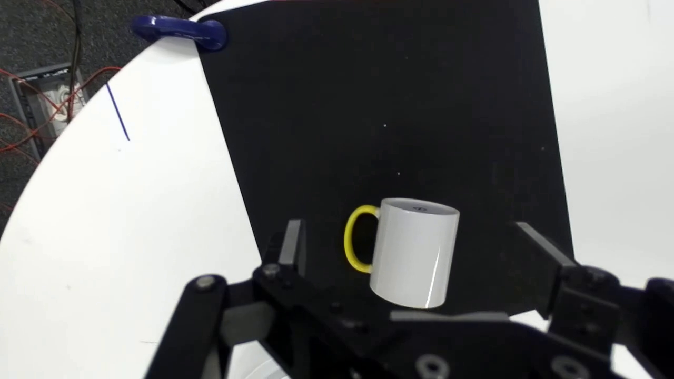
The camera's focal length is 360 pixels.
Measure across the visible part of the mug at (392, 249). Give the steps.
Physical span ≈ 11.9 cm
Edge pixels: (344, 241), (452, 260)
Span in the image = √((452 - 344)² + (260 - 241)²) = 110 px
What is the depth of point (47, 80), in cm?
108.6
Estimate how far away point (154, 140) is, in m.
0.399
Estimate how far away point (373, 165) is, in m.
0.412
